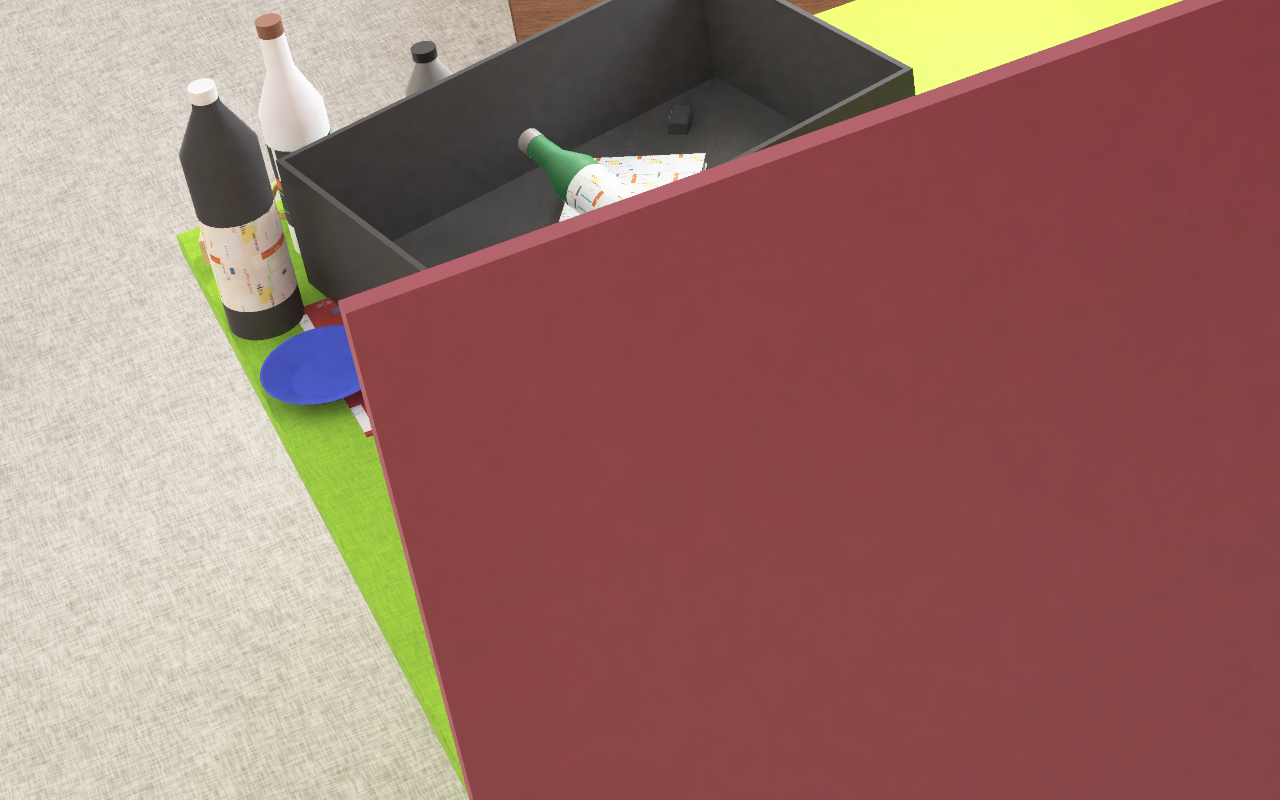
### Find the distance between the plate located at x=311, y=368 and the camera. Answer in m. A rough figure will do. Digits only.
3.0

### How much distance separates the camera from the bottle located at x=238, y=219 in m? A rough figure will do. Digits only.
3.0

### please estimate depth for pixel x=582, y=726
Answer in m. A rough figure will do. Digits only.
2.4

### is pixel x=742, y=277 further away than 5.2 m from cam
nope

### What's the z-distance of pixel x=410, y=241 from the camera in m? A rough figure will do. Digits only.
3.2

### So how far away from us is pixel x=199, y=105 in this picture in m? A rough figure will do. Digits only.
2.9

